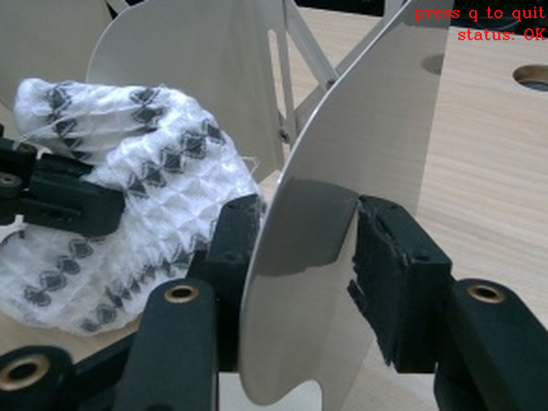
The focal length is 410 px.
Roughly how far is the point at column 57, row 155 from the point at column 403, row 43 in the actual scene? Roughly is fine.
6 in
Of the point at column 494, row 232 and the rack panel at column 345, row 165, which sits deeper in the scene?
the point at column 494, row 232
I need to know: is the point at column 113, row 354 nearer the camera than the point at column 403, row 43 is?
yes
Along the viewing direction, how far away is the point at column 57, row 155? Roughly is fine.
7 in
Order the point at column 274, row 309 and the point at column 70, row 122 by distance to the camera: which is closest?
the point at column 274, row 309
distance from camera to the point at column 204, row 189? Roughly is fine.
8 in
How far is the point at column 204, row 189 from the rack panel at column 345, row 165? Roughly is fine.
5 in
